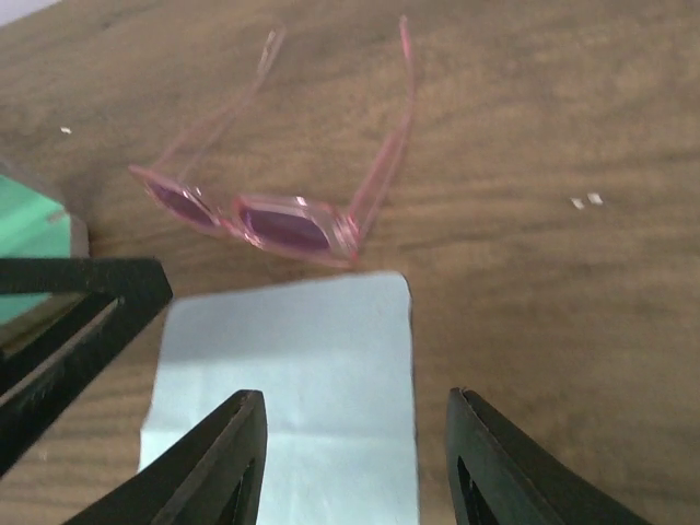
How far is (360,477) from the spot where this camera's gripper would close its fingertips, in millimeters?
96

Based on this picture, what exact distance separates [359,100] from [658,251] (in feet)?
0.591

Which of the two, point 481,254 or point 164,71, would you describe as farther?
point 164,71

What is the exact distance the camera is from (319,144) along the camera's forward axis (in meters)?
0.261

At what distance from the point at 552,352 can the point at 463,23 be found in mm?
206

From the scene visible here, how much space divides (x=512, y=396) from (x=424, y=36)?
22.1 cm

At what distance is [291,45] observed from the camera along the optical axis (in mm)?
314

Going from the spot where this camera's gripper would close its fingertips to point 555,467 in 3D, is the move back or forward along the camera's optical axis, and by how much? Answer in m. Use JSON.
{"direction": "back", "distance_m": 0.034}

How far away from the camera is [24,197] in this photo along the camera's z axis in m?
0.276

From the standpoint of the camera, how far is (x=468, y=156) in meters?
0.220

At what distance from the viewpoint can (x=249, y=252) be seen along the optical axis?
0.804ft

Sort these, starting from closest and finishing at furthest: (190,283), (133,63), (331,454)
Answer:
(331,454)
(190,283)
(133,63)

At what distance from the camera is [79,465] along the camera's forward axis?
224mm

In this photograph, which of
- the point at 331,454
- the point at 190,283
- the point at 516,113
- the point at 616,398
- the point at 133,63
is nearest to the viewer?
the point at 616,398

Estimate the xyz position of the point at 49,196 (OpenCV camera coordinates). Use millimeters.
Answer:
(-206, -46, 292)

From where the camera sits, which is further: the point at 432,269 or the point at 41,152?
the point at 41,152

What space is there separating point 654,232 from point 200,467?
0.623 feet

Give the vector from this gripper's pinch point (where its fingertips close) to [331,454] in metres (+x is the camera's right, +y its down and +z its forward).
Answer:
(-0.008, 0.048, 0.087)

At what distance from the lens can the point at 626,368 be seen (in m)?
0.158

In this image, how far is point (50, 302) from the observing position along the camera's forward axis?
27.5 cm

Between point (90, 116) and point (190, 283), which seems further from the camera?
point (90, 116)

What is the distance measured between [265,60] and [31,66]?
0.329m

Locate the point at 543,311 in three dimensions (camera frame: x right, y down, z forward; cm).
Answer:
(8.1, 2.0, 17.7)

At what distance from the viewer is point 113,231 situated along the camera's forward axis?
0.970 ft

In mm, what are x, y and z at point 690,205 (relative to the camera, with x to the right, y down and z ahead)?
(141, -24, 174)

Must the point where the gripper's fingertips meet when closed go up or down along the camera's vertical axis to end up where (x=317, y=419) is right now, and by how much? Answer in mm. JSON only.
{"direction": "down", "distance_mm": 36}

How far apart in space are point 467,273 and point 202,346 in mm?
143
